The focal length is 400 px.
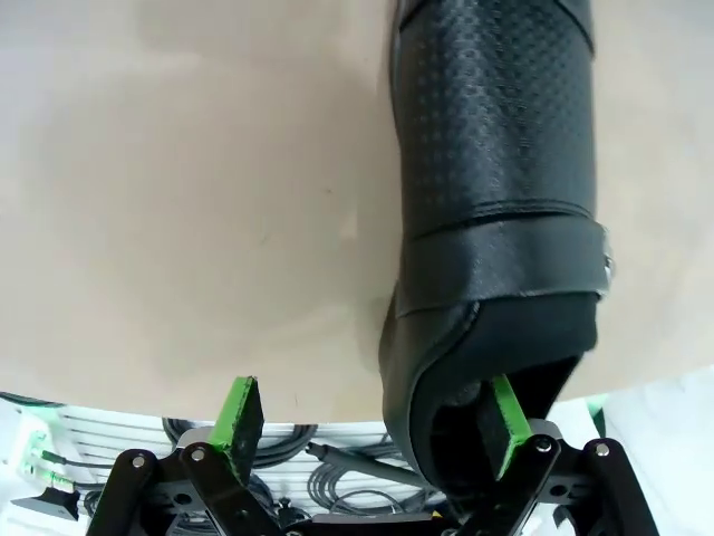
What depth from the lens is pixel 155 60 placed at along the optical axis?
0.421 ft

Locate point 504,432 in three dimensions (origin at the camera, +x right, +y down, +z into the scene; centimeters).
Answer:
(4.3, 4.7, 10.6)

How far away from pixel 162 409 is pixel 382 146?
7.96 inches

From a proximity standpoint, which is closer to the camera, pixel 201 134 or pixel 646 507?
pixel 646 507

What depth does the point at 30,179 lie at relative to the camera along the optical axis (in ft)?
0.454

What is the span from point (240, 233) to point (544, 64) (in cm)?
13.9

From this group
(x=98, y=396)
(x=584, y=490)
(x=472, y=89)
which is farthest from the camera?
(x=98, y=396)

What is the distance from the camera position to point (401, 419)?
13.4 cm

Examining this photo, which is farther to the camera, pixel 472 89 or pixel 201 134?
pixel 201 134

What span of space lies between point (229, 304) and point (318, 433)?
347 millimetres

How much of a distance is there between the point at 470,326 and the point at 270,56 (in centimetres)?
12.0

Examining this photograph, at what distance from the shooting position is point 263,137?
0.506 ft

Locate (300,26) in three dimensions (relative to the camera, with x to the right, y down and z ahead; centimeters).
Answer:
(-2.1, -9.3, 13.3)

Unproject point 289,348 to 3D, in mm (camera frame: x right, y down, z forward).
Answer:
(-36, 42, 214)

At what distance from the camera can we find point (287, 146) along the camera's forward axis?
0.517ft

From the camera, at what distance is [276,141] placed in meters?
0.156

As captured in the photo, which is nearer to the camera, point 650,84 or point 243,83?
point 243,83

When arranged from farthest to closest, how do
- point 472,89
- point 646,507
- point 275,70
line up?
point 275,70 → point 472,89 → point 646,507

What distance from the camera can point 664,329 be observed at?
27.9 centimetres

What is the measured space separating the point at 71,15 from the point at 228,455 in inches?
6.77

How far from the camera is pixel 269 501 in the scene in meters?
0.539

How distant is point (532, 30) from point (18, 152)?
0.213 metres

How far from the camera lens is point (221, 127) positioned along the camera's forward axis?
149mm
